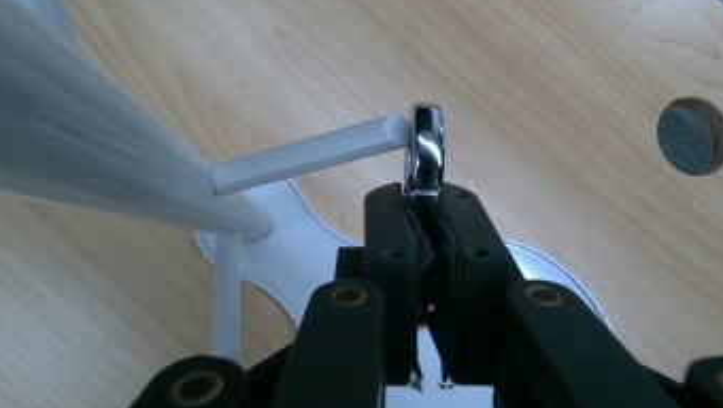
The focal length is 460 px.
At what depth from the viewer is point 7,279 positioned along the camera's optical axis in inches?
9.53

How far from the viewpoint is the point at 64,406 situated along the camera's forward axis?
0.781 ft

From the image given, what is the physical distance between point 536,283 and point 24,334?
0.264 meters

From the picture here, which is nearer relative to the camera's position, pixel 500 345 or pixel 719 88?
pixel 500 345

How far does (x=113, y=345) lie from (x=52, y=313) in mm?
35

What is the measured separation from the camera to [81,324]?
242mm

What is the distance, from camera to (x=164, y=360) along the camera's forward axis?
0.797 feet

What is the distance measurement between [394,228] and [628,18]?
0.271 m

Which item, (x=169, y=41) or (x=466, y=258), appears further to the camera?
(x=169, y=41)

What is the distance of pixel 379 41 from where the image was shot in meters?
0.265

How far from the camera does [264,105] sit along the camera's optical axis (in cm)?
25.7

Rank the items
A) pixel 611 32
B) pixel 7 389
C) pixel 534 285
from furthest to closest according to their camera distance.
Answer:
pixel 611 32 > pixel 7 389 > pixel 534 285

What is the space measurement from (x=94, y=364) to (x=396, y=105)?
0.687 feet

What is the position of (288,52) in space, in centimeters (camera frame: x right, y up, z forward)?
(-4.1, 8.6, 26.1)

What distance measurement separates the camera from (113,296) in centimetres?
24.4

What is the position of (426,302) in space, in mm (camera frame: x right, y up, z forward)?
(13, -20, 93)

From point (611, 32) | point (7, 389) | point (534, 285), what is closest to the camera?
point (534, 285)

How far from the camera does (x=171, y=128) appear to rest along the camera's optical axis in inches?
9.95

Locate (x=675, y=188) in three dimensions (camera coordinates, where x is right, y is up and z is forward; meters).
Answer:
(0.187, 0.010, 0.267)

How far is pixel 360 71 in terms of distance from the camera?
0.262 metres

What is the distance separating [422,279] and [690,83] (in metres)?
0.278

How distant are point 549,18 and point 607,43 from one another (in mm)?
39

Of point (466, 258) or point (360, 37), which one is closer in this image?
point (466, 258)
